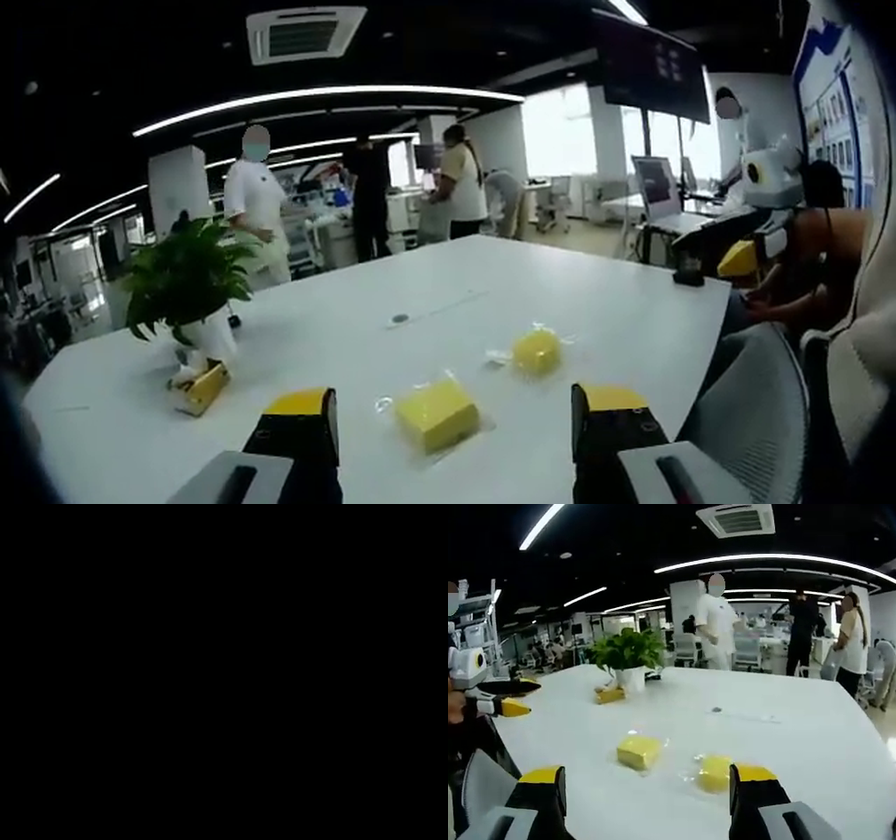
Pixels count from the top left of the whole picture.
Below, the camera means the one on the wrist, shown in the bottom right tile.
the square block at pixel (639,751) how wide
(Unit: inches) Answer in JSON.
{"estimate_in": 3.8}
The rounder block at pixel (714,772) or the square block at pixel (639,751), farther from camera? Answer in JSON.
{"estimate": "square block"}
